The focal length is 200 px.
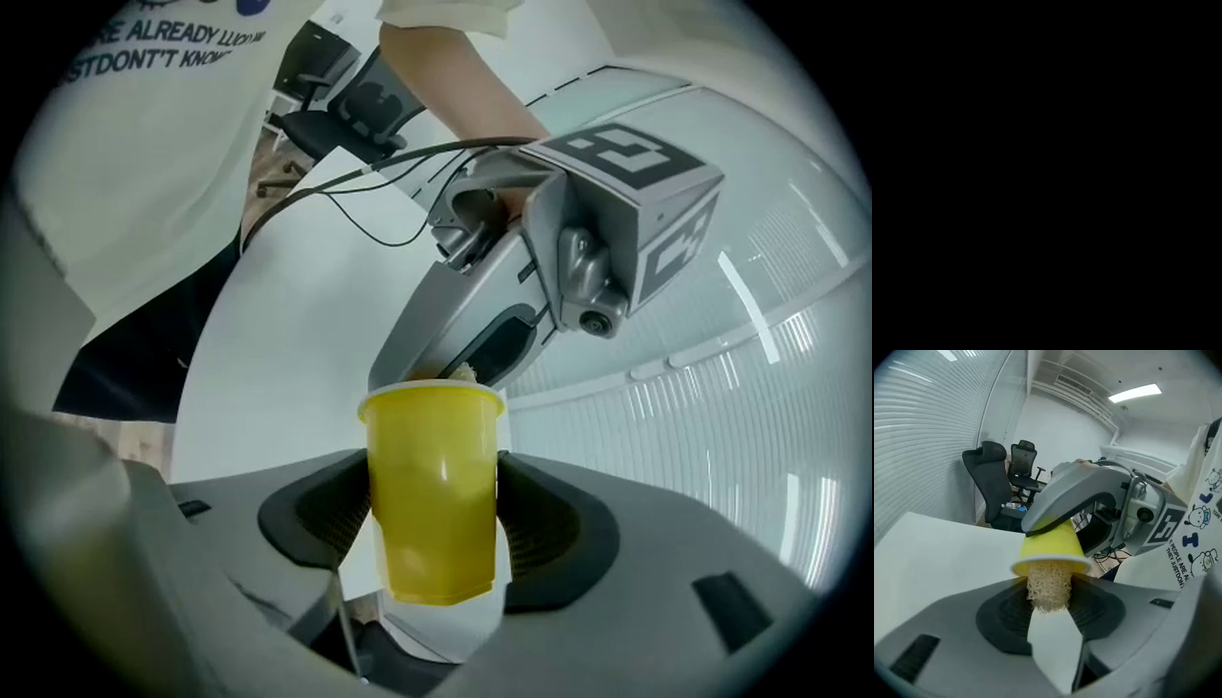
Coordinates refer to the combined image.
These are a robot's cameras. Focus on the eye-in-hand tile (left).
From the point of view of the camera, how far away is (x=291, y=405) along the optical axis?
0.181 m

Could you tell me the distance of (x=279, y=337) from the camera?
0.628 feet

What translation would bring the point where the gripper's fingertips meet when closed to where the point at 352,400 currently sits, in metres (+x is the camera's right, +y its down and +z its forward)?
(-0.094, 0.011, 0.129)

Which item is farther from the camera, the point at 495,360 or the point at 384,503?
the point at 495,360

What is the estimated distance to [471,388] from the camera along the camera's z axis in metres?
0.093

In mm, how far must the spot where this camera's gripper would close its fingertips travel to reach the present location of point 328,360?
174

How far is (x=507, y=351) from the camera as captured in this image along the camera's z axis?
5.08 inches

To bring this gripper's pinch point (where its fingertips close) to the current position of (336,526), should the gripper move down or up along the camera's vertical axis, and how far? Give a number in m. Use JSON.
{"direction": "down", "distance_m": 0.021}

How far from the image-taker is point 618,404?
377 millimetres

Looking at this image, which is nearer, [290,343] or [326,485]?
[326,485]

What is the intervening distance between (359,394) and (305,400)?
0.221ft

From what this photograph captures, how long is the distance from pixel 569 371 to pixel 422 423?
1.755ft

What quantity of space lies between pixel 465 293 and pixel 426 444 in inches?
2.46

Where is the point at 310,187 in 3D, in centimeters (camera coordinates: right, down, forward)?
(-20.2, -25.7, 25.1)

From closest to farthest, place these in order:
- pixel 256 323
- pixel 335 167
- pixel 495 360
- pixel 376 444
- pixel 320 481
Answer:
pixel 320 481 → pixel 376 444 → pixel 495 360 → pixel 256 323 → pixel 335 167

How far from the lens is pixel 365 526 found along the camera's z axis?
0.187m

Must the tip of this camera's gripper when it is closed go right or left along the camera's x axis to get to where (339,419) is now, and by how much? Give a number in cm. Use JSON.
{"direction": "left", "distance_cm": 10.2}

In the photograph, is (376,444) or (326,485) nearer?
(326,485)

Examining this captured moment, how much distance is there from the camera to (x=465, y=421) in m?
0.088

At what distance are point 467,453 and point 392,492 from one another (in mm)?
37

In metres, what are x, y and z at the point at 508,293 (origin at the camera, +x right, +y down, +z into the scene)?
(0.029, -0.021, 0.078)

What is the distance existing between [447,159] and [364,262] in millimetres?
1763

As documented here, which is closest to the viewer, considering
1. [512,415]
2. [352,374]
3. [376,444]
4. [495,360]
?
[376,444]

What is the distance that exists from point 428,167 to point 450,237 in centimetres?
193.8

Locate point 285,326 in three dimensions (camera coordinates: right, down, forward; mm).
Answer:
(-166, -23, 198)

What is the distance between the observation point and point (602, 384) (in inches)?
15.76

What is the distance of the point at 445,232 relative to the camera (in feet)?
0.393
